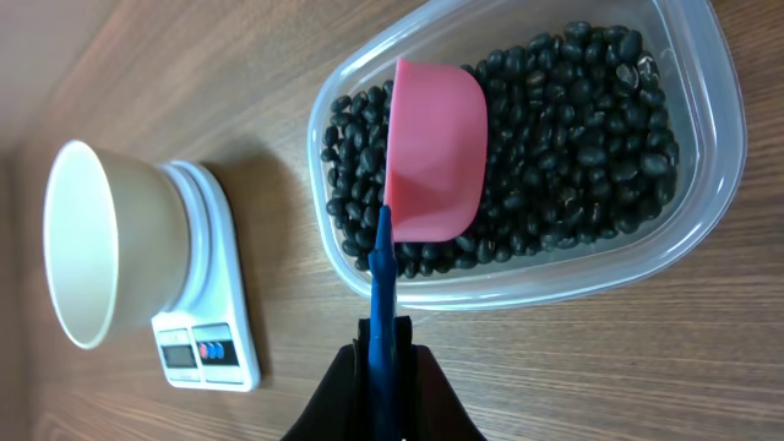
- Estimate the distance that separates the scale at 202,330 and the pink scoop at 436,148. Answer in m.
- 0.316 m
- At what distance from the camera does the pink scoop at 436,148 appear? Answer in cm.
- 13.9 cm
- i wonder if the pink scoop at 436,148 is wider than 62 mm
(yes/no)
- no
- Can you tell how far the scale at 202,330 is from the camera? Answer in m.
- 0.361 m
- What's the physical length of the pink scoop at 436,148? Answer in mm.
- 64 mm
